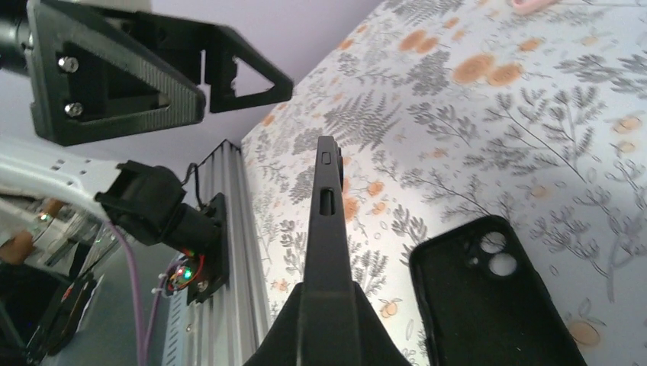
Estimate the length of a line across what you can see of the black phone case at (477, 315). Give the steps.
Real size ≈ 7.7 cm
Opposite edges: (427, 337), (544, 286)
Size in the image = √((544 - 427)² + (337 - 286)²) = 128 px
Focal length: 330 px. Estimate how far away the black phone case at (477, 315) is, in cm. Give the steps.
Distance = focal length × real size / size in the image = 330 × 7.7 / 128 = 19.9 cm
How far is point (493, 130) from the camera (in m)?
0.280
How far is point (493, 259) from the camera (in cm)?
21.8
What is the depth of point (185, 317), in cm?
41.2
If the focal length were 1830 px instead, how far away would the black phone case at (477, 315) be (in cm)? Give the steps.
Distance = focal length × real size / size in the image = 1830 × 7.7 / 128 = 110.1 cm
